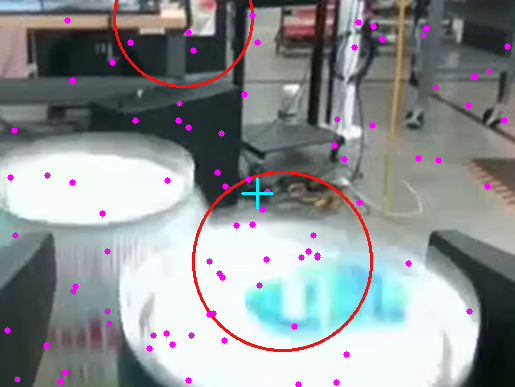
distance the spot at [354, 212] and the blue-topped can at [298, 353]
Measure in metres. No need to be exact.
Approximately 2.8 meters.
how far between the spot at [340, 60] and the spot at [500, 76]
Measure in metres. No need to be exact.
Approximately 1.4 meters.
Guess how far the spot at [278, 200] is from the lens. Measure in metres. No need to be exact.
Approximately 2.8 meters.
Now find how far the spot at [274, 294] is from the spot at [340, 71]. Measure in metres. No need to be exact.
Approximately 3.3 meters.
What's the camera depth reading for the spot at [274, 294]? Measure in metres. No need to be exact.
Approximately 0.1 meters.
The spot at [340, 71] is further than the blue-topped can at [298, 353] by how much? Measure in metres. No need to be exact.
Approximately 3.2 meters.
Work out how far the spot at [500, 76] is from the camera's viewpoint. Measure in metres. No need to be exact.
Approximately 4.1 meters.
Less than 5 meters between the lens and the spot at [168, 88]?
Yes.
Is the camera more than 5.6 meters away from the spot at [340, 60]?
No.
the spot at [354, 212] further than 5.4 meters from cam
No.
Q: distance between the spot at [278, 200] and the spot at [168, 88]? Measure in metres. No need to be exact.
Approximately 0.7 meters.
